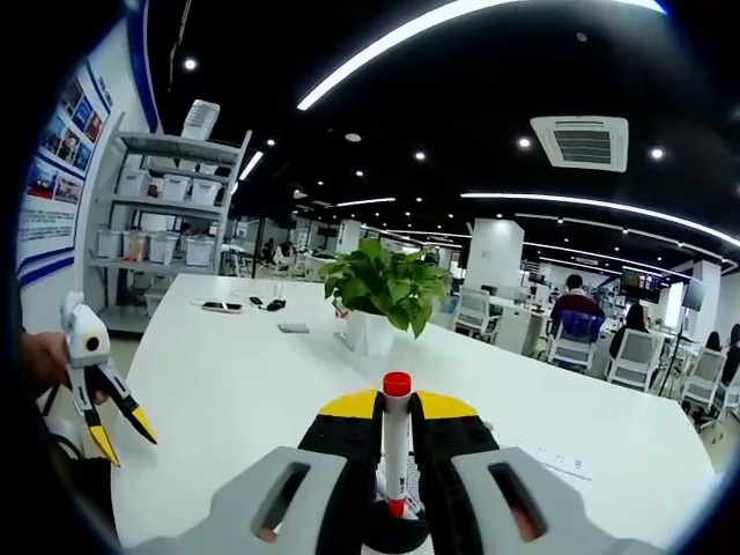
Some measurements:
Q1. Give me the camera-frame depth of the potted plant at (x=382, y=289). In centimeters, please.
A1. 61.2 cm

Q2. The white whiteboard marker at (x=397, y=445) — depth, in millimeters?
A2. 114 mm

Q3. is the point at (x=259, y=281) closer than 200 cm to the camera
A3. yes

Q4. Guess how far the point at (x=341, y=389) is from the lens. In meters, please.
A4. 0.468 m

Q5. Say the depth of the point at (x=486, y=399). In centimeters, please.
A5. 50.4 cm

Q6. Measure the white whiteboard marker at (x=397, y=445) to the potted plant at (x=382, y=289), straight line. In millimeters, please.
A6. 504 mm

